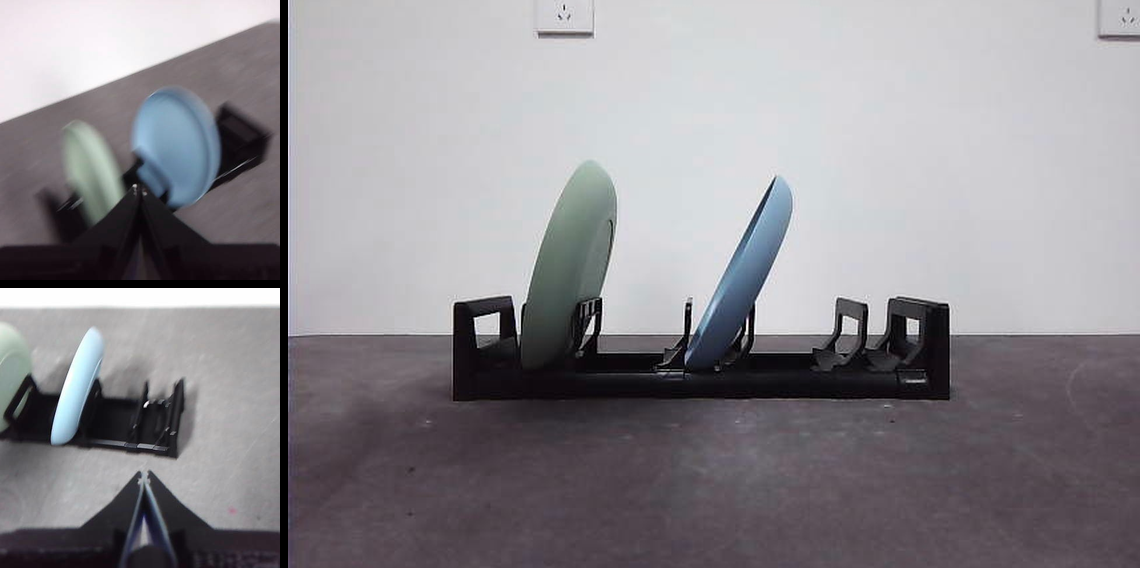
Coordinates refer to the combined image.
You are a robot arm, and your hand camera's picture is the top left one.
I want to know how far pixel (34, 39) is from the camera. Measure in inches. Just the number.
25.3
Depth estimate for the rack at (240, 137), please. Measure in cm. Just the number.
50.7
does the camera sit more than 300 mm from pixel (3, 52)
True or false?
true
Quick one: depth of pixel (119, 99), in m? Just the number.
0.739
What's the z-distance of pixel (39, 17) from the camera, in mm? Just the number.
621
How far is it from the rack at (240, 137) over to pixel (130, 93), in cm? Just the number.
35.4
